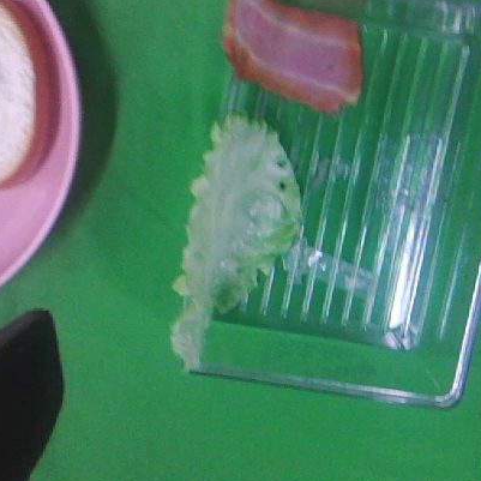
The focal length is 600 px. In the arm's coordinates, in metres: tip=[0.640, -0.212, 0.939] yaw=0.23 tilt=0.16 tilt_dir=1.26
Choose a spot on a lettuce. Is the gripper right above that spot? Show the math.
Lettuce: at (245, 223)
Spot straight below the gripper: (244, 174)
Offset right in the picture ≈ 0.001 m
Offset up in the picture ≈ -0.029 m
Picture right, in the arm's axes = (cos(yaw), sin(yaw)) = (cos(0.23), sin(0.23)) = (0.974, 0.228)
Picture up, in the arm's axes = (-sin(yaw), cos(yaw)) = (-0.228, 0.974)
Move = offset right · picture right + offset up · picture up = 0.001 · (0.974, 0.228) + (-0.029) · (-0.228, 0.974) = (0.008, -0.028) m
Target = tip + move = (0.640, -0.212) + (0.008, -0.028) = (0.648, -0.240) m
Distance to move = √(0.008² + (-0.028)²) = 0.029 m
Lined up (within 0.02 m)? 0.029 ≥ 0.02, so no
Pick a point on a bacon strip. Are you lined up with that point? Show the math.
Bacon strip: at (300, 53)
Spot straight below the gripper: (244, 174)
Offset right in the picture ≈ 0.029 m
Offset up in the picture ≈ 0.055 m
Picture right, in the arm's axes = (cos(yaw), sin(yaw)) = (cos(0.23), sin(0.23)) = (0.974, 0.228)
Picture up, in the arm's axes = (-sin(yaw), cos(yaw)) = (-0.228, 0.974)
Move = offset right · picture right + offset up · picture up = 0.029 · (0.974, 0.228) + 0.055 · (-0.228, 0.974) = (0.016, 0.060) m
Target = tip + move = (0.640, -0.212) + (0.016, 0.060) = (0.656, -0.152) m
Distance to move = √(0.016² + 0.060²) = 0.062 m
Lined up (within 0.02 m)? 0.062 ≥ 0.02, so no
